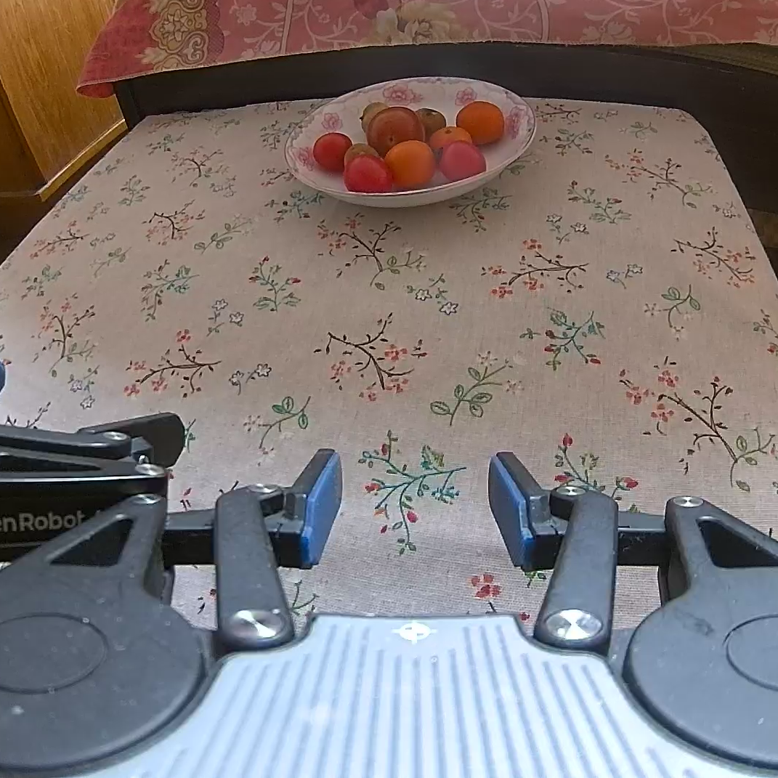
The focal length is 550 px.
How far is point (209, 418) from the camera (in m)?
0.26
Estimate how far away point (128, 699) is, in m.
0.04
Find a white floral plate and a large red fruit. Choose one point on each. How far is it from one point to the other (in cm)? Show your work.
White floral plate: pixel (442, 94), depth: about 42.2 cm
Large red fruit: pixel (365, 176), depth: about 33.7 cm
Difference across the image: about 11.5 cm
Depth difference = 42.2 - 33.7 = 8.5 cm
Distance = sqrt(difference across the image^2 + depth difference^2) = sqrt(11.5^2 + 8.5^2) = 14.3 cm
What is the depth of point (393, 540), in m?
0.21
